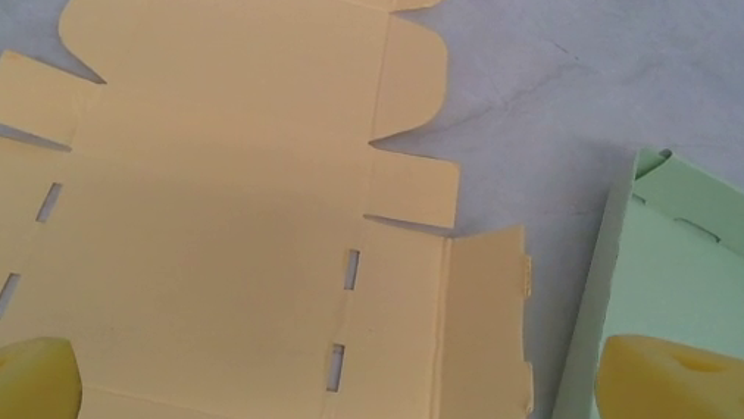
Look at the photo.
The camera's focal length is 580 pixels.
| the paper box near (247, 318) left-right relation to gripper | left |
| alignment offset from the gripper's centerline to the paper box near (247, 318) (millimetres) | 38 left, 105 down |
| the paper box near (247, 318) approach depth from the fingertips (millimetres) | 127 |
